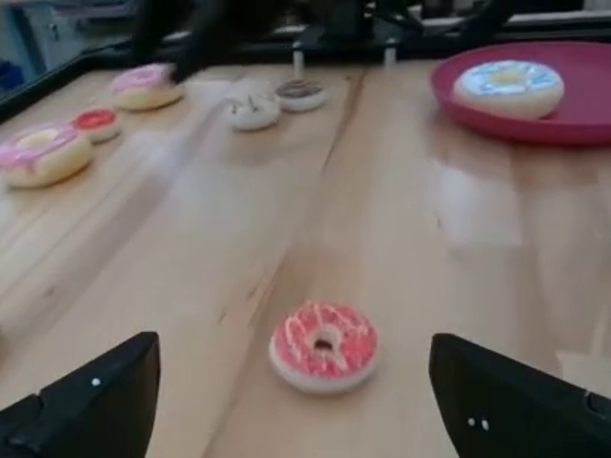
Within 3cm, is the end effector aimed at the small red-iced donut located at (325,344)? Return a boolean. False
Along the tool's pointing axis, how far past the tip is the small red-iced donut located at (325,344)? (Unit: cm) Approximately 10.3cm.
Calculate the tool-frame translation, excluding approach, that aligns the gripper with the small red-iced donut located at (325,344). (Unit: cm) 2.2cm to the right, 5.1cm down.
